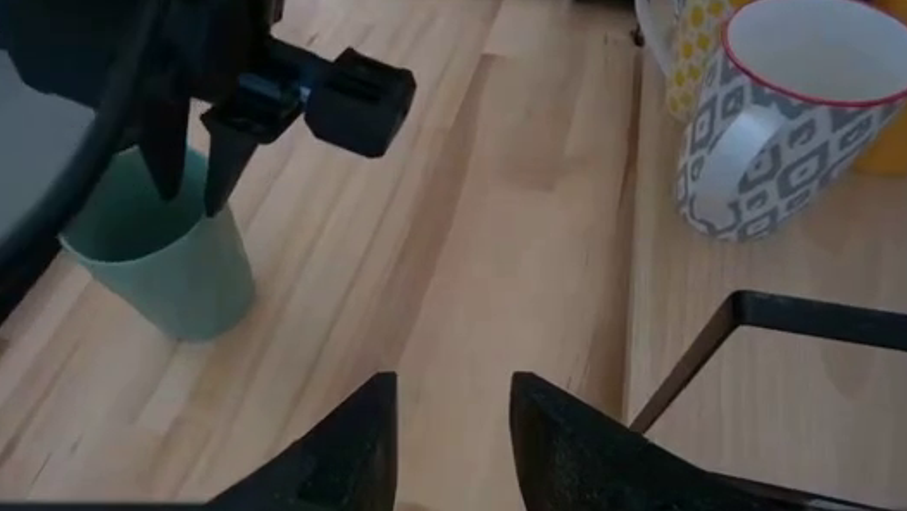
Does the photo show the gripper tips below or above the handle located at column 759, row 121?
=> Below
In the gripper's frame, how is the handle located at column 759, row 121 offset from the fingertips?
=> Right 14.0 centimetres; up 4.8 centimetres; forward 15.7 centimetres
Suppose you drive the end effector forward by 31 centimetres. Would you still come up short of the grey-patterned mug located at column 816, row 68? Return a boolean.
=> False
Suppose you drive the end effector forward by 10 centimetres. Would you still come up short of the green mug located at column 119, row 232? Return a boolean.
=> True
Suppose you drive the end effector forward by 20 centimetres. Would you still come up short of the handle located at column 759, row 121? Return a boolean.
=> False
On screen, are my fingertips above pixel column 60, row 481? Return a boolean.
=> True
